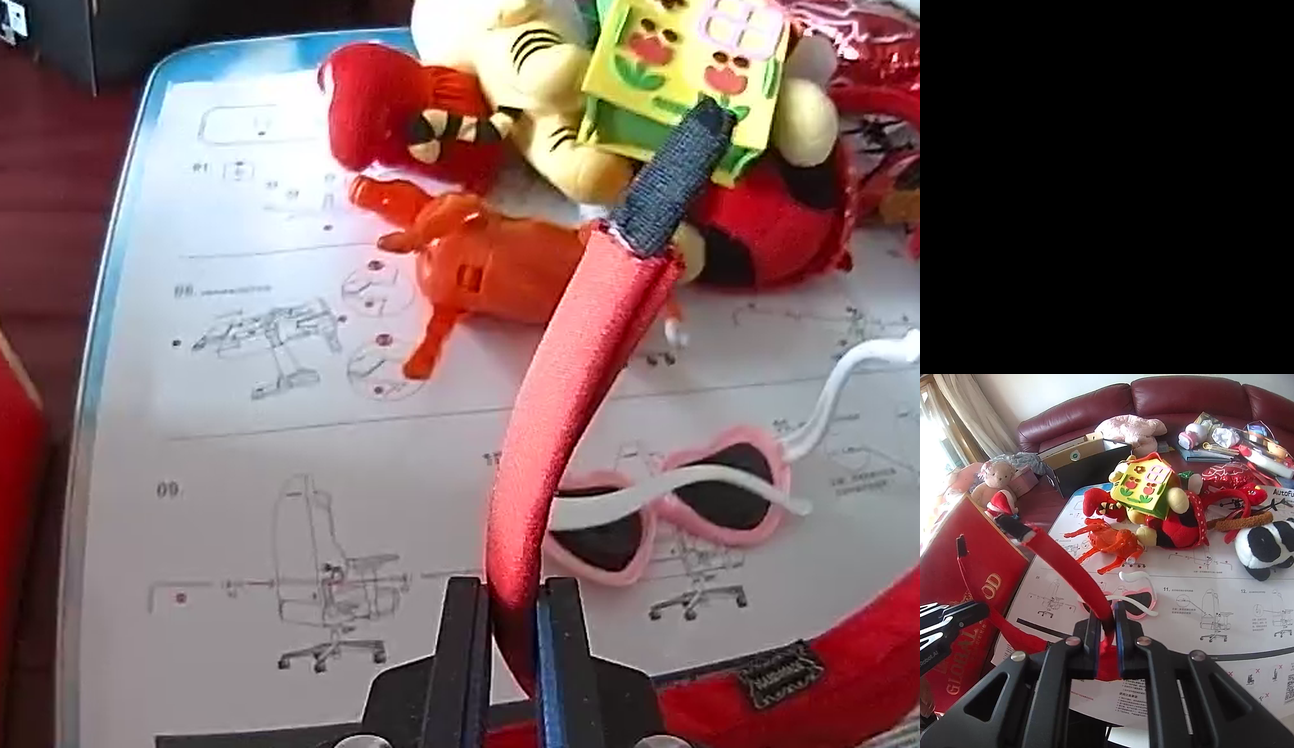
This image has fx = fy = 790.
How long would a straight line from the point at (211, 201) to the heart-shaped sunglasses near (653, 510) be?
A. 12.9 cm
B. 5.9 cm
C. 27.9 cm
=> C.
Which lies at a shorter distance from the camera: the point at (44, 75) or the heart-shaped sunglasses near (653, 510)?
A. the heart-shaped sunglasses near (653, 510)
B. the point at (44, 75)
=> A.
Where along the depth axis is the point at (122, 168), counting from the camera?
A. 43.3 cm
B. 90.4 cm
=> A.
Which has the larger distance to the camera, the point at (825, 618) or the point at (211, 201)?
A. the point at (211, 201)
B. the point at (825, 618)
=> A.
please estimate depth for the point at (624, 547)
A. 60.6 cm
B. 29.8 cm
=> B.
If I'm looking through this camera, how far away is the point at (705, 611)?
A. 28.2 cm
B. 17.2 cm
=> A.
